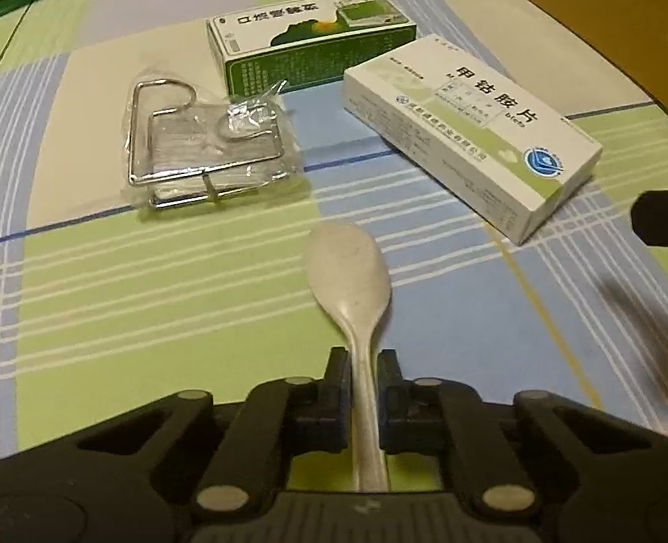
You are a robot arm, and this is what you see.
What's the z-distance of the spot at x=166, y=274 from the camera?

20.0 cm

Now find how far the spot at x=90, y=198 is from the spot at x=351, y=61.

16.2 cm

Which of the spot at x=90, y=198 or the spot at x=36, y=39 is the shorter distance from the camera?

the spot at x=90, y=198

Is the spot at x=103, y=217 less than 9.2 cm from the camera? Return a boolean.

false

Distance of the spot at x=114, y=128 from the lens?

24.9 cm

